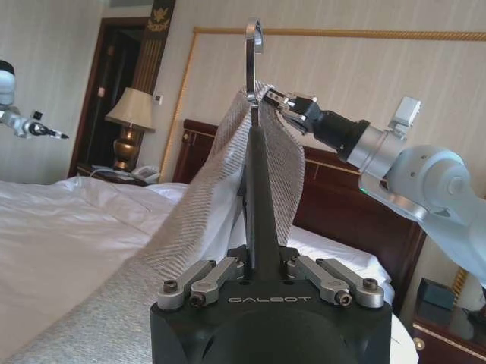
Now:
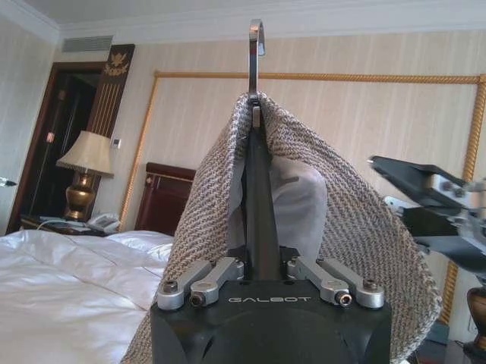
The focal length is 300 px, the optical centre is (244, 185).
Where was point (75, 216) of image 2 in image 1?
[122, 166]
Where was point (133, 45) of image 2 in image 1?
[174, 0]
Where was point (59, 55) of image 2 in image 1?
[107, 11]
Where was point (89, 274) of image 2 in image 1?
[126, 217]
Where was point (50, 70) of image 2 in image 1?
[99, 27]
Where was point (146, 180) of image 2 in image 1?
[184, 136]
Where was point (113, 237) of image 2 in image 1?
[151, 187]
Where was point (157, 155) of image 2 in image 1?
[194, 112]
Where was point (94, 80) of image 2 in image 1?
[138, 35]
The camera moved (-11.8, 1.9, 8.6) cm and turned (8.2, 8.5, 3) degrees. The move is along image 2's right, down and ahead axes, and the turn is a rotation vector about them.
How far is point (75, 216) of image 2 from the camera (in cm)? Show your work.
Same point in image 1: (122, 166)
Lens distortion: small
Without the rotation = (122, 166) rotated by (-8.2, -8.5, -3) degrees = (66, 217)
Shift in x = 66 - 75 = -9 px, too small to triangulate
Depth ≈ 238.9 cm
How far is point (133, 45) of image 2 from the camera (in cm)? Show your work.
Same point in image 1: (174, 0)
Lens distortion: small
Without the rotation = (174, 0) rotated by (-8.2, -8.5, -3) degrees = (124, 53)
Shift in x = 124 - 133 = -9 px, too small to triangulate
Depth ≈ 277.1 cm
